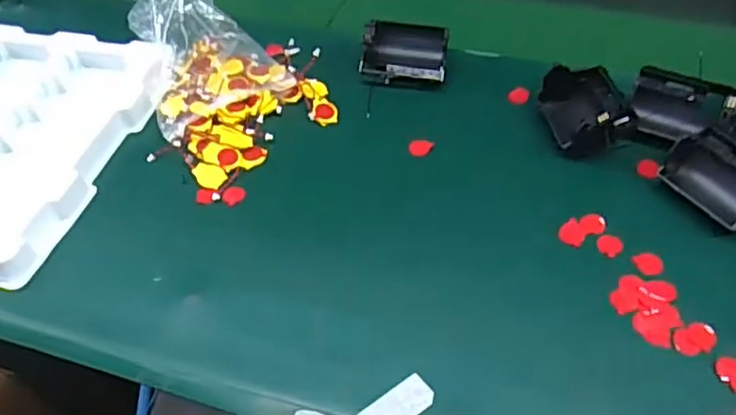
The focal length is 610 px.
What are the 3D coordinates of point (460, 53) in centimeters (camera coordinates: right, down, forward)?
(8.1, -13.6, 53.9)

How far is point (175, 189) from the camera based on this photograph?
0.454 meters

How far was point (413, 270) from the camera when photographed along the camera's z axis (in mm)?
396

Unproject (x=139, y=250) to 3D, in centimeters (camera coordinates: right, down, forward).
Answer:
(-15.7, 2.9, 41.9)

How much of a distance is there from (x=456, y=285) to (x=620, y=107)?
19.7cm

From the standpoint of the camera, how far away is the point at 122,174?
1.534 feet

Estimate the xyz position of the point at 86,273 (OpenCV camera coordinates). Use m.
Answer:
(-0.188, 0.044, 0.408)

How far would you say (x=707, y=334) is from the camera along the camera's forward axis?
1.179 ft

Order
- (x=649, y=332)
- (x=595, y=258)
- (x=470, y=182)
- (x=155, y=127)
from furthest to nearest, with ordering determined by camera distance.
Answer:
(x=155, y=127), (x=470, y=182), (x=595, y=258), (x=649, y=332)

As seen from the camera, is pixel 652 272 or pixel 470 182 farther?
pixel 470 182

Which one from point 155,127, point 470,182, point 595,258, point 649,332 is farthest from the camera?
point 155,127

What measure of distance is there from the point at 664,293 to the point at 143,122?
0.407 metres

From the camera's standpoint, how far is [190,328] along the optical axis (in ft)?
1.255

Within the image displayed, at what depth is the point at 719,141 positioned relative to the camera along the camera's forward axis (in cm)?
43.8

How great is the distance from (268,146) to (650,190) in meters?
0.288

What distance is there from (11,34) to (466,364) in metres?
0.508

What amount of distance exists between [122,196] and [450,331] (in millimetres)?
260

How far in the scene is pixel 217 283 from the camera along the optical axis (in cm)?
40.3

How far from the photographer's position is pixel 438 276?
1.283ft

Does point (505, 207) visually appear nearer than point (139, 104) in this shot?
Yes

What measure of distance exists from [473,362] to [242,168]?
22.4 cm

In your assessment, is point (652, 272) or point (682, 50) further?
point (682, 50)

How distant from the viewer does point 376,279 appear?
394 millimetres
